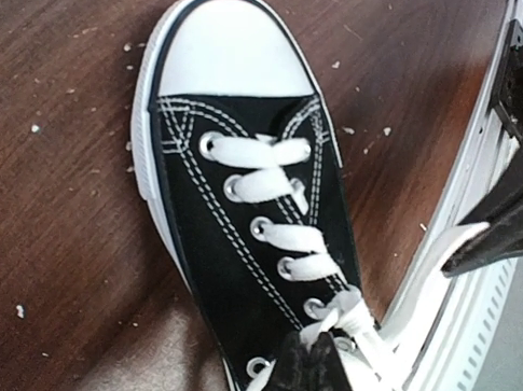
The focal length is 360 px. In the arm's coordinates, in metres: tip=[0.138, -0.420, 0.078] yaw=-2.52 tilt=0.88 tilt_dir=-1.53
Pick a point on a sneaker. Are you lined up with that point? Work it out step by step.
Sneaker: at (236, 155)
Spot straight below the gripper: (255, 328)
Offset right in the picture: about -0.014 m
Offset up in the picture: about 0.061 m
Picture right, in the arm's axes = (cos(yaw), sin(yaw)) = (cos(-2.52), sin(-2.52)) = (-0.813, -0.582)
Picture up, in the arm's axes = (-sin(yaw), cos(yaw)) = (0.582, -0.813)
Move = offset right * picture right + offset up * picture up = -0.014 * (-0.813, -0.582) + 0.061 * (0.582, -0.813) = (0.047, -0.041) m
Goal = tip + move = (0.138, -0.420) + (0.047, -0.041) = (0.185, -0.461) m
Distance to move = sqrt(0.047^2 + (-0.041)^2) = 0.062 m
Lined up (within 0.02 m)? 0.062 >= 0.02, so no
